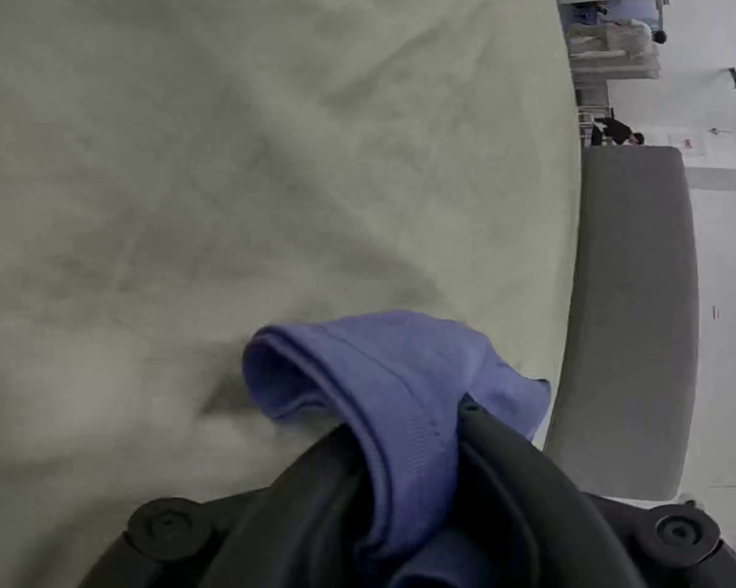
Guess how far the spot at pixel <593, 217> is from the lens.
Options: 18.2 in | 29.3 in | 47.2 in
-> 47.2 in
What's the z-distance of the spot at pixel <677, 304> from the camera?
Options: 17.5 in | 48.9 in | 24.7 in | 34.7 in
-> 34.7 in
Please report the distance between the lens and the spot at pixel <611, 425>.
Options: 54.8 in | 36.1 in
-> 36.1 in
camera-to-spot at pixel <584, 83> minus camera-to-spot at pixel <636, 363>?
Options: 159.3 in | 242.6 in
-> 159.3 in
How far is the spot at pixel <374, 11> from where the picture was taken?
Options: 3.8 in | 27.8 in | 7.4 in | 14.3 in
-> 7.4 in
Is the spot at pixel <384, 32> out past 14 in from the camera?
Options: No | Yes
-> No
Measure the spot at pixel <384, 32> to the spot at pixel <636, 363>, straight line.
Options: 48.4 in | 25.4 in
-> 48.4 in
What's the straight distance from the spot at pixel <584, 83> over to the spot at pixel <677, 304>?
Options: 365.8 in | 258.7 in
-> 258.7 in
